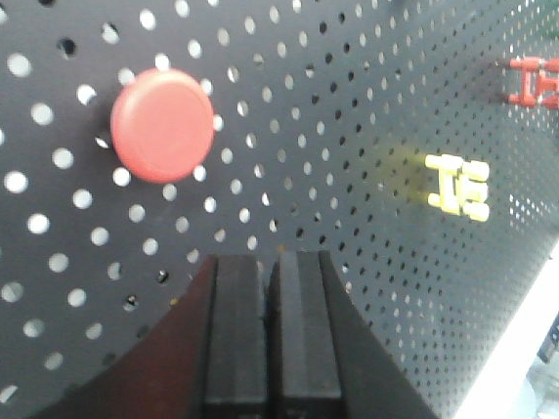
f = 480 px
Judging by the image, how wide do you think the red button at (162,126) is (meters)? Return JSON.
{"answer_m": 0.04}
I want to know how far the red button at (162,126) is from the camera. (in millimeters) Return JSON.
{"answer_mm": 170}
